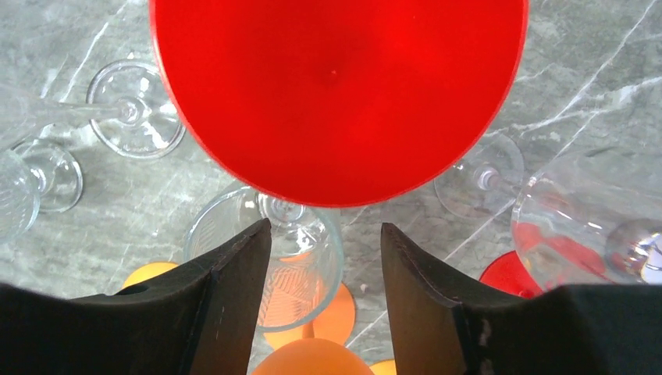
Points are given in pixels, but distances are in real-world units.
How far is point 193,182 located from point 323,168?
181 mm

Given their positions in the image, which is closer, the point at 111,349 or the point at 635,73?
the point at 111,349

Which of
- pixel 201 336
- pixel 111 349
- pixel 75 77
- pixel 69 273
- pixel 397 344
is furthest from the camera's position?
pixel 69 273

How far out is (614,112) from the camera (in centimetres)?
24.5

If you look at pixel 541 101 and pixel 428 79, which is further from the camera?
pixel 541 101

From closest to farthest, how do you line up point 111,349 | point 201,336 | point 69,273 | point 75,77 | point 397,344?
point 111,349
point 201,336
point 397,344
point 75,77
point 69,273

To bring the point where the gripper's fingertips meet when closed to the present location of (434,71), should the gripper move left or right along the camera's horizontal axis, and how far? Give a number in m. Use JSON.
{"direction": "right", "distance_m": 0.036}

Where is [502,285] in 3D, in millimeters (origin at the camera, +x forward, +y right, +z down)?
(270, 132, 80)

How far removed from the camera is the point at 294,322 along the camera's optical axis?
0.256 metres

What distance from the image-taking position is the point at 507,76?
0.079 metres

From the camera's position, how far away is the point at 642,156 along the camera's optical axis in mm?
252

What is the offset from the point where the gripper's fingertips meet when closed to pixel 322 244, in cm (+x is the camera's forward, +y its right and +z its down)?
(11.1, -0.5, 2.6)

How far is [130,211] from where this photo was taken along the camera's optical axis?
253mm

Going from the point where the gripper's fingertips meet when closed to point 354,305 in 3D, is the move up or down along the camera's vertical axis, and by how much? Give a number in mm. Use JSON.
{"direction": "down", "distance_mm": 77}

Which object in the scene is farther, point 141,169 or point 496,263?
point 496,263

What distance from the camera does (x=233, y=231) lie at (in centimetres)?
25.8

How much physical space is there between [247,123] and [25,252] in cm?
27.5

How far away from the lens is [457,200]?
0.841 ft

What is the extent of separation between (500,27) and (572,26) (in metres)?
0.207

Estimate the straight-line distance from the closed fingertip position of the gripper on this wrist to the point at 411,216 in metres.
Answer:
0.126

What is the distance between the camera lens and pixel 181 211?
0.833 ft

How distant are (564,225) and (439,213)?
0.104 metres

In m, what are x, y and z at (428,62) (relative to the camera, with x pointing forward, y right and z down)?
(0.109, 0.029, -0.040)

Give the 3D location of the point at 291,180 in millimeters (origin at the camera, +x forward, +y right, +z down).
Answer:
(89, -12, -2)

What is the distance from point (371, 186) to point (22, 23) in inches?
11.02

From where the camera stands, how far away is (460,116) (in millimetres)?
89

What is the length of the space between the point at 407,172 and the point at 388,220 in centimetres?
17.5
